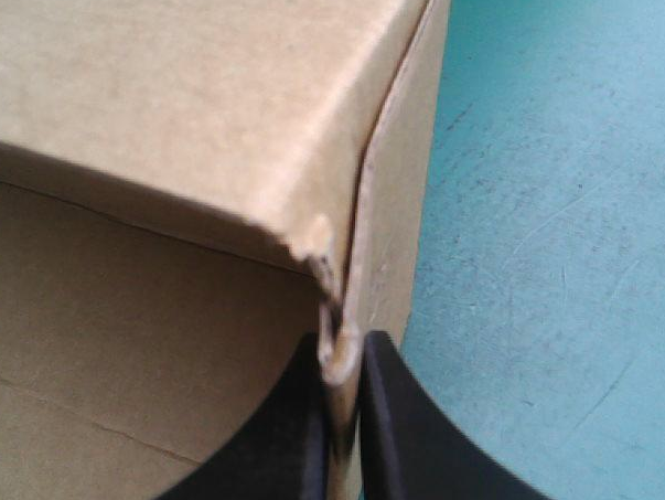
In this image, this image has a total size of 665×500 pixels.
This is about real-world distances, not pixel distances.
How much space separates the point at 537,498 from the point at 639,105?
1.023 feet

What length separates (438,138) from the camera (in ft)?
1.03

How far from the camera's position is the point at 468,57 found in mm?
341

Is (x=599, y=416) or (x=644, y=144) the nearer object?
(x=599, y=416)

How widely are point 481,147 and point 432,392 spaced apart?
14.2 centimetres

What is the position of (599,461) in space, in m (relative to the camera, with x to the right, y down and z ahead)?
(0.111, 0.088, 0.232)

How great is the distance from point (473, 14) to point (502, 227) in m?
0.16

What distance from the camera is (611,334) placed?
0.26 metres

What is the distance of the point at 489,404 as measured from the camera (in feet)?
0.81

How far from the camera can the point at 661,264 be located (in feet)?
0.88

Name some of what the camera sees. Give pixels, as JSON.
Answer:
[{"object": "box", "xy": [184, 100]}]

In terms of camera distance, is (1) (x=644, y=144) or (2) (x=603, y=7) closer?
(1) (x=644, y=144)

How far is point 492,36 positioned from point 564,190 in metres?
0.12

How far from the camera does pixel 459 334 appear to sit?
26.1 cm

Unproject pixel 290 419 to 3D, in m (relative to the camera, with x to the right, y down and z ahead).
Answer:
(-0.006, 0.026, 0.085)

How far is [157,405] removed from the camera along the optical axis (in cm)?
21.6

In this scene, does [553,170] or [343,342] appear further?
[553,170]

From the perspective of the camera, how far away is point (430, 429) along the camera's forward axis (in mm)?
82
